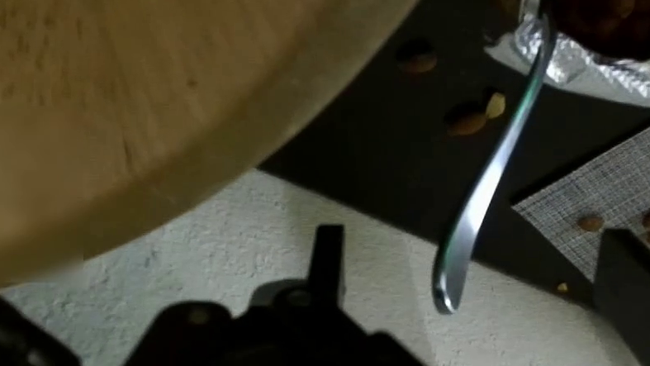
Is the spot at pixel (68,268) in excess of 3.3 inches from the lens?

yes

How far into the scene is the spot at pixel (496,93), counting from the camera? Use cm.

approx. 31.1 centimeters

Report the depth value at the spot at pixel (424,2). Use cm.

approx. 27.0 centimeters

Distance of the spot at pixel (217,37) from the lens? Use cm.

approx. 11.3 centimeters

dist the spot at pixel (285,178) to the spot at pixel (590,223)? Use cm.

approx. 20.5 centimeters

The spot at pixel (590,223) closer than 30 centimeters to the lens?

no

